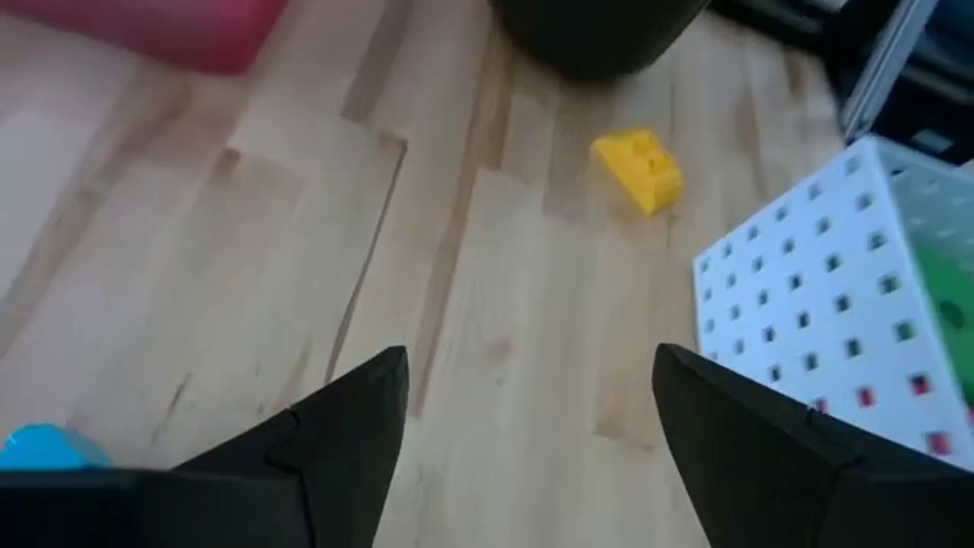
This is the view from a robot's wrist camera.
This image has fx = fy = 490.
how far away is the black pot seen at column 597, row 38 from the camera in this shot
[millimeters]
315 millimeters, roughly.
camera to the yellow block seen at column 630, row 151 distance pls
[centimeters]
About 32.1 centimeters.
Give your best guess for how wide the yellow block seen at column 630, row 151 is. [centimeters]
Just about 3.6 centimeters.
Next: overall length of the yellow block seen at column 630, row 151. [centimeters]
Somewhere around 6.0 centimeters.
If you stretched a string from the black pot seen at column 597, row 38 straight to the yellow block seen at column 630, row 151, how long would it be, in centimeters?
I get 7.5 centimeters.
